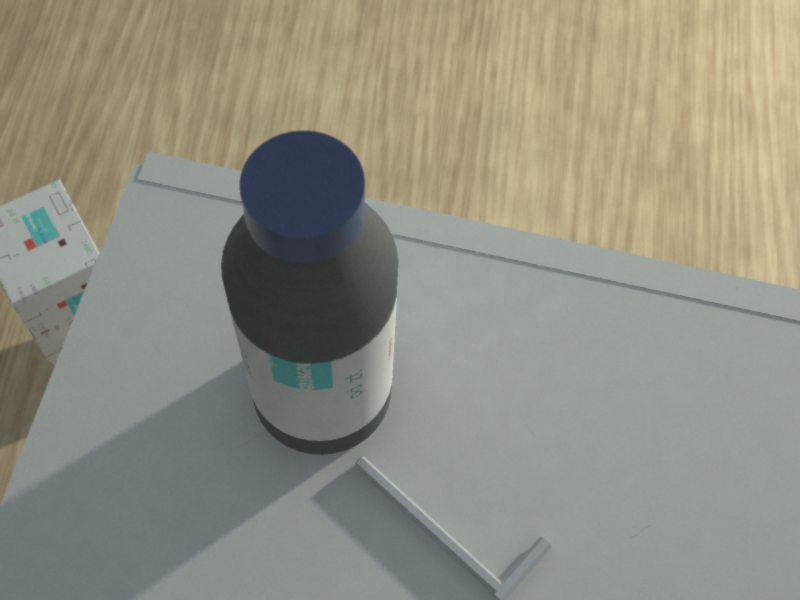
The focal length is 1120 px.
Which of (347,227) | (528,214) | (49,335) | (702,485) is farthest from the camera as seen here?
(528,214)

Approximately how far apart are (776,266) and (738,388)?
64.8 cm

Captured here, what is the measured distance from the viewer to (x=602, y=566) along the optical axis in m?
0.366

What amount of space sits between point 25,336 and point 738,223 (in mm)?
637

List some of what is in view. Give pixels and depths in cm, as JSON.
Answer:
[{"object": "bottle", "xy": [312, 293], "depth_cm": 28.3}]

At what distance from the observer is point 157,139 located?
1043mm

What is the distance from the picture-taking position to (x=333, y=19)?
1109mm

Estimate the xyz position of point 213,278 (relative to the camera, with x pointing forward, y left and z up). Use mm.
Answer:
(408, 68, 8)

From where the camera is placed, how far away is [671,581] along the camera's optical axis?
36.5 centimetres

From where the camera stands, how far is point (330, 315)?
0.290 metres

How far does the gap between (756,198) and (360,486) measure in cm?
75.7

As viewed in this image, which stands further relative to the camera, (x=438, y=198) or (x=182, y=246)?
(x=438, y=198)

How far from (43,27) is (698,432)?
89.5 centimetres

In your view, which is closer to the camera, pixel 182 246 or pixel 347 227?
pixel 347 227

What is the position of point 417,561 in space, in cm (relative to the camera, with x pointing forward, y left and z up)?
(36.5, -0.6, -8.5)

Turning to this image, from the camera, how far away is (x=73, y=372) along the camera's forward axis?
390mm

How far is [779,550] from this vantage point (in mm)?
370

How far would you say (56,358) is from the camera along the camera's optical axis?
0.825 m
